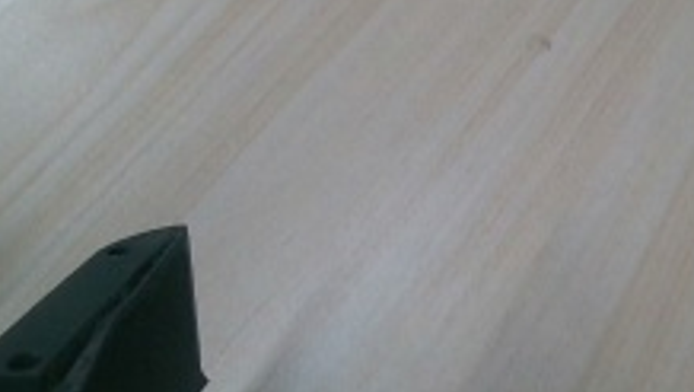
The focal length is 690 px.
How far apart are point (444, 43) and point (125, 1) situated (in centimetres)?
7.9

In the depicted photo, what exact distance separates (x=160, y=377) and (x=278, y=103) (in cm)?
8.4

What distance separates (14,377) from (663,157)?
133 millimetres

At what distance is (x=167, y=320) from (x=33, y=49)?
10.7 centimetres

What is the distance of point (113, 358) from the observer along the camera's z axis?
0.242ft

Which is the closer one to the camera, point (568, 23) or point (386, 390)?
point (386, 390)

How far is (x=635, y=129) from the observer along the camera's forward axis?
0.152 meters

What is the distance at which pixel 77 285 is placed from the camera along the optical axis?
80 millimetres

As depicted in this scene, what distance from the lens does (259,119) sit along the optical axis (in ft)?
0.512

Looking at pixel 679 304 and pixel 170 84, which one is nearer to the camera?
pixel 679 304

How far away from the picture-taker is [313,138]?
0.153 metres

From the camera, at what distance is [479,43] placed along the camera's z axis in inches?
6.55

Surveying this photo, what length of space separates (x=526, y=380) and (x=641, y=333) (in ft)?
0.082

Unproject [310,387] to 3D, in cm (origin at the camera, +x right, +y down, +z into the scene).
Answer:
(-0.6, 3.5, 12.5)

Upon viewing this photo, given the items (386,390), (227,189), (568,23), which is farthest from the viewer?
(568,23)

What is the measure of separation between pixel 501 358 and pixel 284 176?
58 millimetres

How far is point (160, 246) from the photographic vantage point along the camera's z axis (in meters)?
0.089

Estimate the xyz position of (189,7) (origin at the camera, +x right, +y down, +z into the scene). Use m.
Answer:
(-0.038, -0.046, 0.174)

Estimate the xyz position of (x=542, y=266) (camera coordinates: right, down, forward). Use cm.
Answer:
(3.9, 1.4, 13.6)

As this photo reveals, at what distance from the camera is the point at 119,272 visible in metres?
0.082

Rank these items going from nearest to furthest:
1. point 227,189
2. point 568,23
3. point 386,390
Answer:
point 386,390 → point 227,189 → point 568,23

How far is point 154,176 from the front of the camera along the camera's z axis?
0.149m
